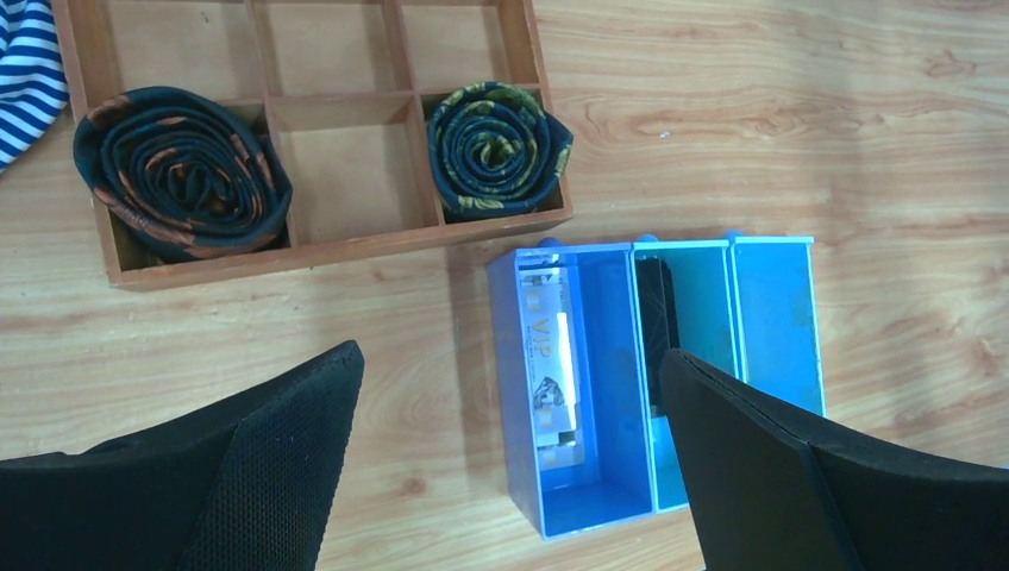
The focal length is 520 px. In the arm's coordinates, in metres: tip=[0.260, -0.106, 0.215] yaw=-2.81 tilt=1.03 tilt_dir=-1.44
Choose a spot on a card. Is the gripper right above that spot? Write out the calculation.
Card: pixel (551, 358)
Where the gripper would land: (415, 353)
Offset right in the picture: about 0.094 m
Offset up in the picture: about -0.002 m
Picture right, in the arm's axes = (cos(yaw), sin(yaw)) = (cos(-2.81), sin(-2.81)) = (-0.946, -0.326)
Picture up, in the arm's axes = (-sin(yaw), cos(yaw)) = (0.326, -0.946)
Move = offset right * picture right + offset up * picture up = 0.094 * (-0.946, -0.326) + (-0.002) * (0.326, -0.946) = (-0.090, -0.029) m
Goal = tip + move = (0.260, -0.106) + (-0.090, -0.029) = (0.170, -0.135) m
Length of the move = sqrt((-0.090)^2 + (-0.029)^2) = 0.095 m
Lined up (within 0.02 m)? 0.095 >= 0.02, so no
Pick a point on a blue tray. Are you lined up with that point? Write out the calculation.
Blue tray: pixel (620, 506)
Where the gripper would land: (415, 353)
Offset right in the picture: about 0.125 m
Offset up in the picture: about -0.093 m
Picture right, in the arm's axes = (cos(yaw), sin(yaw)) = (cos(-2.81), sin(-2.81)) = (-0.946, -0.326)
Picture up, in the arm's axes = (-sin(yaw), cos(yaw)) = (0.326, -0.946)
Move = offset right * picture right + offset up * picture up = 0.125 * (-0.946, -0.326) + (-0.093) * (0.326, -0.946) = (-0.149, 0.047) m
Goal = tip + move = (0.260, -0.106) + (-0.149, 0.047) = (0.111, -0.059) m
Length of the move = sqrt((-0.149)^2 + 0.047^2) = 0.156 m
Lined up (within 0.02 m)? 0.156 >= 0.02, so no
